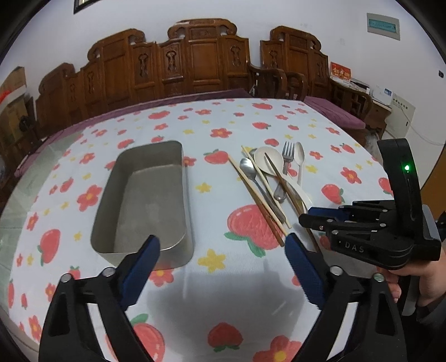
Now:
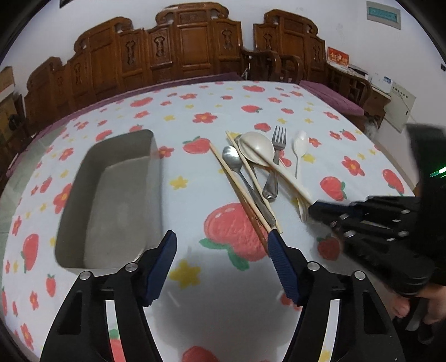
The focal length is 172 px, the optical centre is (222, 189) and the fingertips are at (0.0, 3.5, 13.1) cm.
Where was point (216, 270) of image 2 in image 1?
[238, 257]
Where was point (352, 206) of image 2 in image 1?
[341, 208]
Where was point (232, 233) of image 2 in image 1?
[251, 228]
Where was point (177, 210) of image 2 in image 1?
[203, 210]
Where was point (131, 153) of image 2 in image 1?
[158, 161]
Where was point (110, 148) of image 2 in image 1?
[138, 155]
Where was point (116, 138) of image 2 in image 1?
[145, 146]
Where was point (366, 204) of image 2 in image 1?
[353, 207]
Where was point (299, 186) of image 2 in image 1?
[301, 193]
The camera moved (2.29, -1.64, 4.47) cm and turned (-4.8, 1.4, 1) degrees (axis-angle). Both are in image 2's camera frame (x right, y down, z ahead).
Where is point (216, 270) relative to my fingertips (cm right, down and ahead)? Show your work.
In image 1: (238, 257)
Lens distortion: small
Corrected for the turn = (238, 257) rotated by (4.8, -1.4, -1) degrees = (234, 240)
Parallax in y = 240 - 270 = -30 px
Pixels from centre = 240 - 189 = 51 px
Depth = (focal length * move down - pixels from centre * move ahead) / parallax = (172 * (-1.64) - 51 * 4.47) / (-30) = (-282.08 - 227.97) / (-30) = -510.05 / (-30) = 17.0 cm
Right of the camera ≈ -0.7 cm
Down from the camera ≈ 8.7 cm
Offset = (right, down, depth) - fingertips = (-0.7, 8.7, 17.0) - (0.0, 3.5, 13.1) = (-0.7, 5.2, 3.9) cm
Would closing now pinch that exact spot? no
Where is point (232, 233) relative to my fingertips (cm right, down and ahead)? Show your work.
In image 1: (251, 228)
Lens distortion: small
Corrected for the turn = (251, 228) rotated by (4.8, -1.4, -1) degrees = (247, 213)
Parallax in y = 213 - 233 = -20 px
Pixels from centre = 213 - 189 = 24 px
Depth = (focal length * move down - pixels from centre * move ahead) / parallax = (172 * (-1.64) - 24 * 4.47) / (-20) = (-282.08 - 107.28) / (-20) = -389.36 / (-20) = 19.5 cm
Right of the camera ≈ 1.2 cm
Down from the camera ≈ 5.2 cm
Offset = (right, down, depth) - fingertips = (1.2, 5.2, 19.5) - (0.0, 3.5, 13.1) = (1.2, 1.7, 6.4) cm
Would closing now pinch that exact spot? no
